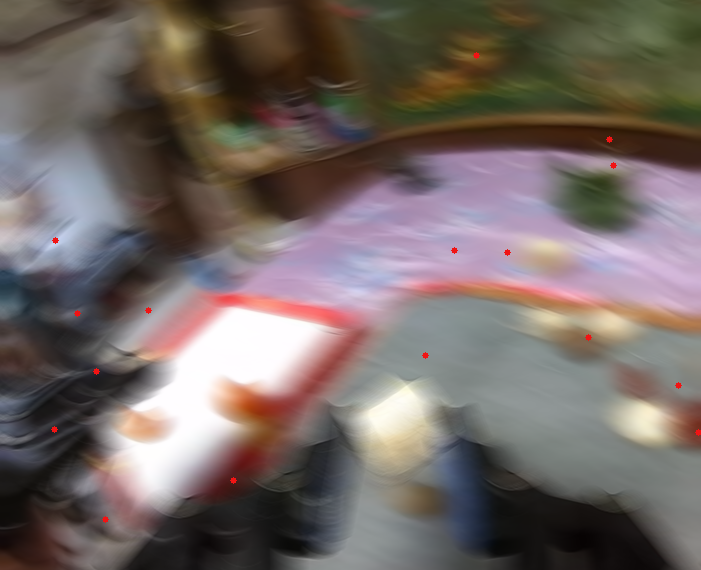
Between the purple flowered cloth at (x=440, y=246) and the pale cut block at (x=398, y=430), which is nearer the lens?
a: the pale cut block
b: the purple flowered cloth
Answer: a: the pale cut block
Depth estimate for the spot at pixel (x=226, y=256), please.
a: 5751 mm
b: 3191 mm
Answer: b: 3191 mm
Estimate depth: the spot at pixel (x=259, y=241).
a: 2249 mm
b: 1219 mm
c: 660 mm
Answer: a: 2249 mm
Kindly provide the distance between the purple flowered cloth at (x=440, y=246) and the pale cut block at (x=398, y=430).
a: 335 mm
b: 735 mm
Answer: a: 335 mm
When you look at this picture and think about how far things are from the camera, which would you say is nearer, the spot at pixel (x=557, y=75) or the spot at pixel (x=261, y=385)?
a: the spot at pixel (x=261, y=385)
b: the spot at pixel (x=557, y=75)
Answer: a: the spot at pixel (x=261, y=385)
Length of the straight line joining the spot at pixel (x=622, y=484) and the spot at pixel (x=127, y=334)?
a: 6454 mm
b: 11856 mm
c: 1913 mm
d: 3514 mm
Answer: d: 3514 mm
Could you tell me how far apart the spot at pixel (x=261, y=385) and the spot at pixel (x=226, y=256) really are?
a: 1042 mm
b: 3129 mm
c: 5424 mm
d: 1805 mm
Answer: b: 3129 mm
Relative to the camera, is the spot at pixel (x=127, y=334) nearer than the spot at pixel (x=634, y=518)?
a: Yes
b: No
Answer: b: No
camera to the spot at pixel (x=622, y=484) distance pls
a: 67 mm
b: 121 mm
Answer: b: 121 mm
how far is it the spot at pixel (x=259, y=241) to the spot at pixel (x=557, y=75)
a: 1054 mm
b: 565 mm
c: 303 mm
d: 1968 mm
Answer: d: 1968 mm
